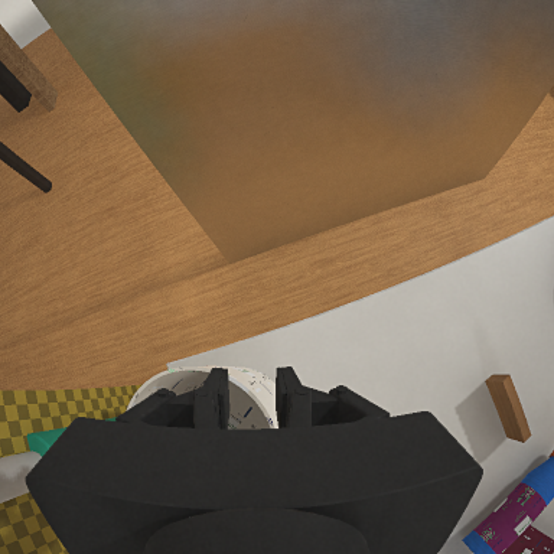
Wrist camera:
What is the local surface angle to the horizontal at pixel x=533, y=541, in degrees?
About 0 degrees

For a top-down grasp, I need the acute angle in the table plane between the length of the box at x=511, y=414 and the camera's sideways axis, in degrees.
About 63 degrees

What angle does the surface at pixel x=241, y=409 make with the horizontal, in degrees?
About 0 degrees

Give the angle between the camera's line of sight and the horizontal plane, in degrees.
About 74 degrees

